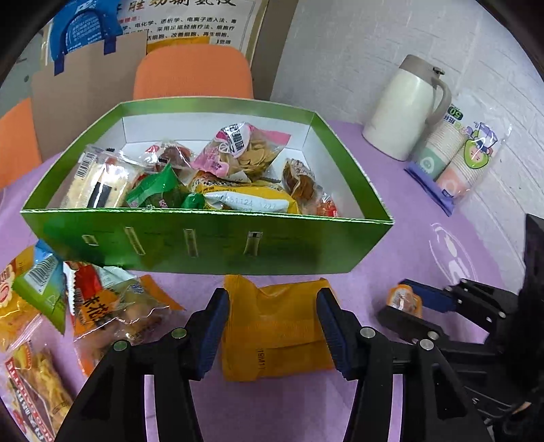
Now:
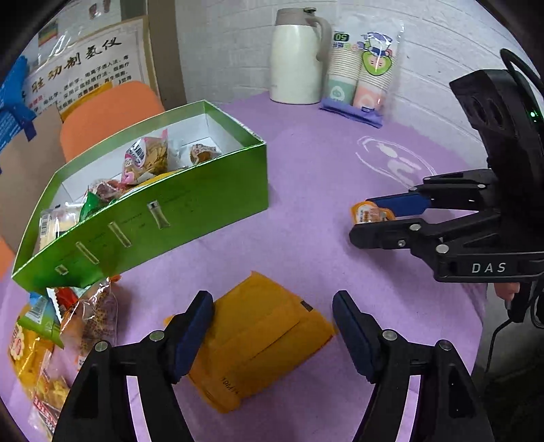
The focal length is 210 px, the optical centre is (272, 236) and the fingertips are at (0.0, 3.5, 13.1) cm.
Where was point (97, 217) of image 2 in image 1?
[174, 215]
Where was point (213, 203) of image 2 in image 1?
[313, 254]
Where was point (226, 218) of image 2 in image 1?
[308, 268]
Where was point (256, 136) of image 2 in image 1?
[385, 208]
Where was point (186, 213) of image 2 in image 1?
[280, 253]
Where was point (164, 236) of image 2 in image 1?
[237, 262]
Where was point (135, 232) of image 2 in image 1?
[210, 248]
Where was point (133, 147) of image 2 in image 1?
[230, 128]
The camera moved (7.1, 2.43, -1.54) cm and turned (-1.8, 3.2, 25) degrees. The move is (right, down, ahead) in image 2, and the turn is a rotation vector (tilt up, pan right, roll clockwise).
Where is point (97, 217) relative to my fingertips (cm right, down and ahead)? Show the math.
In image 1: (174, 215)
Lens distortion: too large to triangulate
Estimated depth ≈ 11.5 cm
Right of the camera ≈ -13.1 cm
Down from the camera ≈ -1.4 cm
Offset = (right, down, depth) - fingertips = (-13.1, -1.4, 11.5) - (0.0, 3.5, 13.1) = (-13.1, -4.9, -1.6) cm
Would the fingertips close on that exact spot? no
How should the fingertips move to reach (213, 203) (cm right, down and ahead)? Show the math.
In image 1: (313, 254)
Lens distortion: small
With the camera's turn undone = (313, 254) rotated by (1.8, -3.2, -25) degrees = (304, 231)
Disparity in x = 304 - 213 = 91 px
Pixels from centre = 304 - 272 = 32 px
Depth = (focal length × move right - pixels from centre × move ahead) / disparity = (210 × 7.1 - 32 × (-1.54)) / 91 = (1491 - (-49.28)) / 91 = 1540.28 / 91 = 16.9 cm
Right of the camera ≈ -5.0 cm
Down from the camera ≈ -2.8 cm
Offset = (right, down, depth) - fingertips = (-5.0, -2.8, 16.9) - (0.0, 3.5, 13.1) = (-5.0, -6.3, 3.8) cm
Would the fingertips close on that exact spot? no
